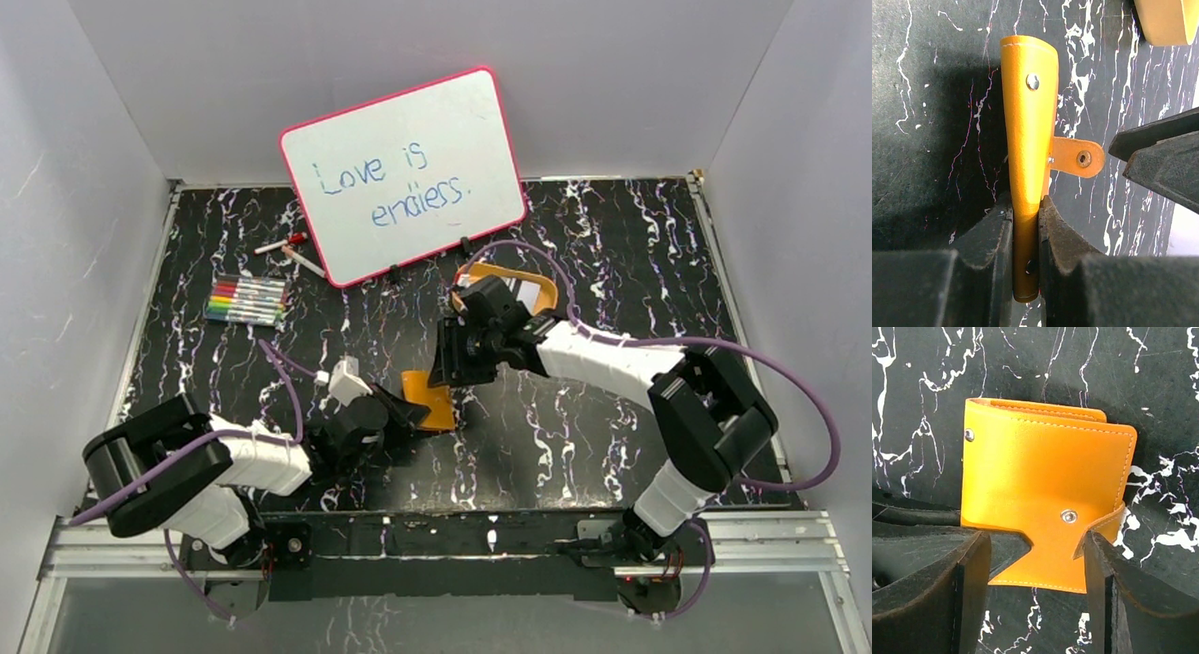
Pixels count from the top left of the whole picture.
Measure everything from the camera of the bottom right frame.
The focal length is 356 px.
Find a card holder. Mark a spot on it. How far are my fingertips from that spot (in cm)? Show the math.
Where the fingertips would meet: pixel (1035, 539), depth ≈ 14.9 cm
Card holder: pixel (1042, 477), depth ≈ 17.3 cm
Forward = object depth − fingertip depth = 17.3 − 14.9 = 2.4 cm
Right of the fingertips ≈ 0.2 cm
Down from the fingertips ≈ -2.7 cm
Total distance = √(forward² + right² + down²) = √(2.4² + 0.2² + (-2.7)²) = 3.6 cm
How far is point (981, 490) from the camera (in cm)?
18.0
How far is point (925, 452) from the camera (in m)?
0.255
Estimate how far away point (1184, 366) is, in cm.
14.8
